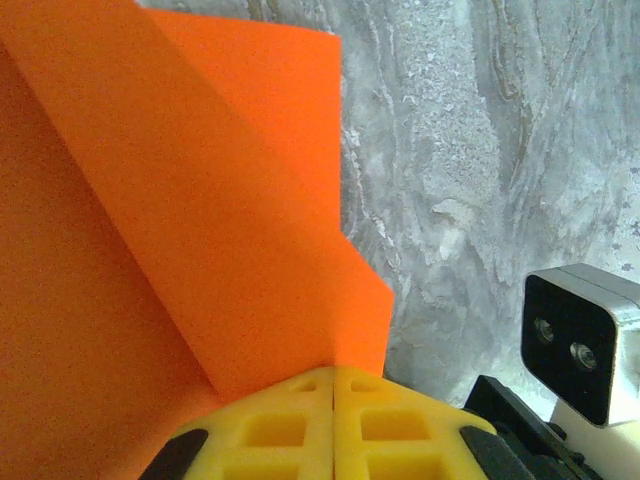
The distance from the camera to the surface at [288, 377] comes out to 8.5 cm.
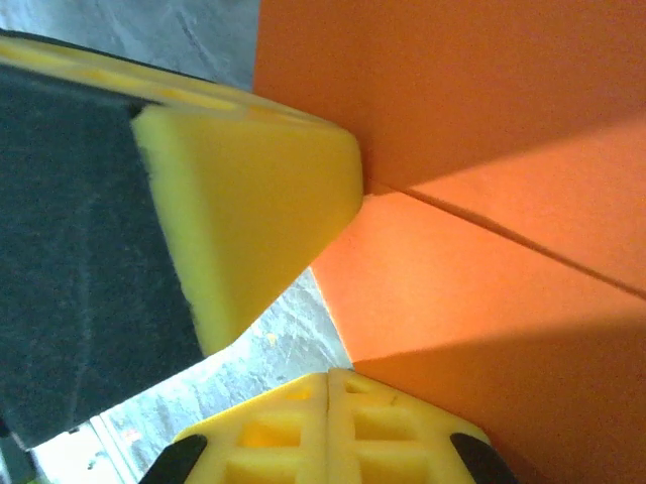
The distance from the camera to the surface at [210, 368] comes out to 13.7 cm.
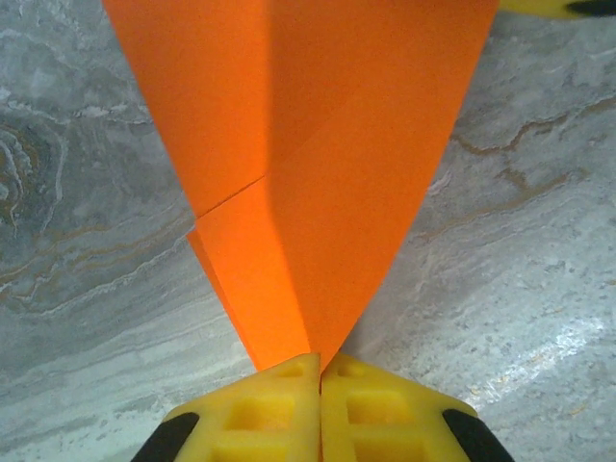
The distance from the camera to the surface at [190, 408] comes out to 6.5 cm.
